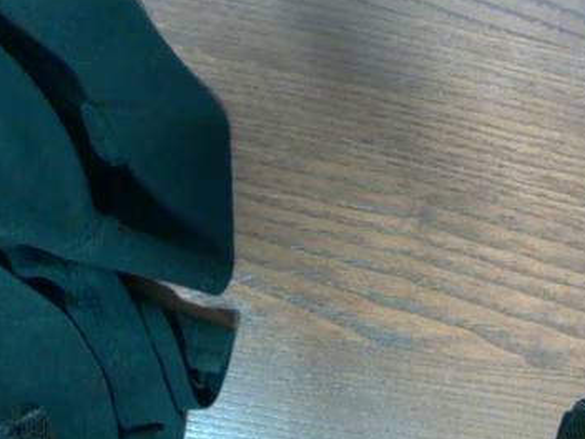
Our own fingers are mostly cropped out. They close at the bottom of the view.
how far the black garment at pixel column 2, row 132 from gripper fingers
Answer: about 19.9 centimetres
